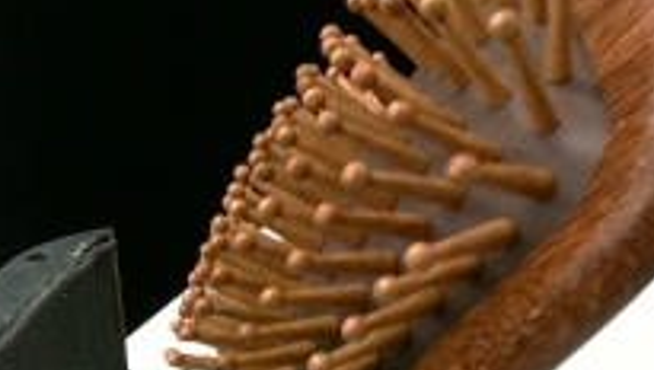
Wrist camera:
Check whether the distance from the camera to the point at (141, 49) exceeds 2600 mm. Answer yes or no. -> No
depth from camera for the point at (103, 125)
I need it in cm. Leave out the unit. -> 126
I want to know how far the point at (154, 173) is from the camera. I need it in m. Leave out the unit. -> 1.31
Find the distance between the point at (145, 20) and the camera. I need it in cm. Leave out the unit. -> 126
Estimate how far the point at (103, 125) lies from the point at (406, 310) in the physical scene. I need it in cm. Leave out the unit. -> 124
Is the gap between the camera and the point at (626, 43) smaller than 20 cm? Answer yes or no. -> Yes
